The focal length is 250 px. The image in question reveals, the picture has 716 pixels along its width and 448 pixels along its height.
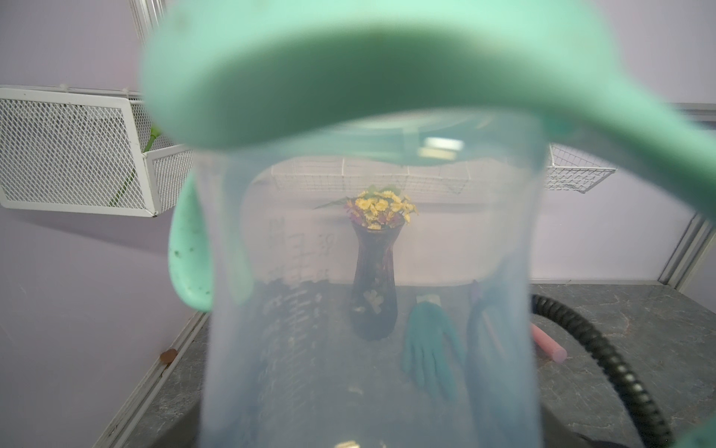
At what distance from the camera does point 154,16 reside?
39.7 cm

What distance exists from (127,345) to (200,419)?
1.636 ft

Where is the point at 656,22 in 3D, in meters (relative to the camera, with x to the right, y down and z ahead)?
(0.552, -0.347, 0.468)

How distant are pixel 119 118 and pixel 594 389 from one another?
71.3 cm

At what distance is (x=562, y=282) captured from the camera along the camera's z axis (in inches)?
25.43

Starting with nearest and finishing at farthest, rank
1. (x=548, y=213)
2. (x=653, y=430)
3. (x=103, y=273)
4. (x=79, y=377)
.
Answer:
1. (x=653, y=430)
2. (x=79, y=377)
3. (x=103, y=273)
4. (x=548, y=213)

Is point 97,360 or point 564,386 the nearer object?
point 97,360

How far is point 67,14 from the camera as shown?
351 millimetres

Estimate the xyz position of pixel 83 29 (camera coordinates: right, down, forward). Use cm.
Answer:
(-40.2, -25.8, 36.2)

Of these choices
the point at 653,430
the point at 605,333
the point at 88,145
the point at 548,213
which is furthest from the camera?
the point at 548,213

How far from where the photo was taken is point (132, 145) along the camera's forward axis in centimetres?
23.9

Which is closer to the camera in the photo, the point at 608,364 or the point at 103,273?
the point at 608,364

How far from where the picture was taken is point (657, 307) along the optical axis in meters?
0.574

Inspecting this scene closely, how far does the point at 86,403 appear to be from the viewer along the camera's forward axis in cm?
34.3

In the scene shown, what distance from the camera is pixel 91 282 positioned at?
1.174 feet

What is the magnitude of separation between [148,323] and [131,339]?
3.5 centimetres

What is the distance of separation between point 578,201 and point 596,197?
0.043m

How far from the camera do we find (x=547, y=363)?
0.439 metres

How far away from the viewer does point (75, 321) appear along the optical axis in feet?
1.106

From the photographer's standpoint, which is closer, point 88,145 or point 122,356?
point 88,145

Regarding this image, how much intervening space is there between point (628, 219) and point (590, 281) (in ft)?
0.552

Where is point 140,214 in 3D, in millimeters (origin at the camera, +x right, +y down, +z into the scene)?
(-232, -6, 263)

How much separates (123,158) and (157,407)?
335 mm
